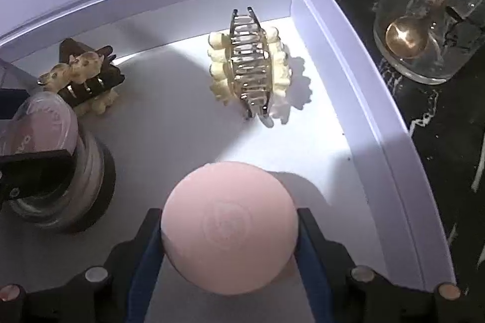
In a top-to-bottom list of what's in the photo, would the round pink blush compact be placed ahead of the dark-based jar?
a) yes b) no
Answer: a
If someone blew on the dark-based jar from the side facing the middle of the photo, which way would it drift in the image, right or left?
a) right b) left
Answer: b
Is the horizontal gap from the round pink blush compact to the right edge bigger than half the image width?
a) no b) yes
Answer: b
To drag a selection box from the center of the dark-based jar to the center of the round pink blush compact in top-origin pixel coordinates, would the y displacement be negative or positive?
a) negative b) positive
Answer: a
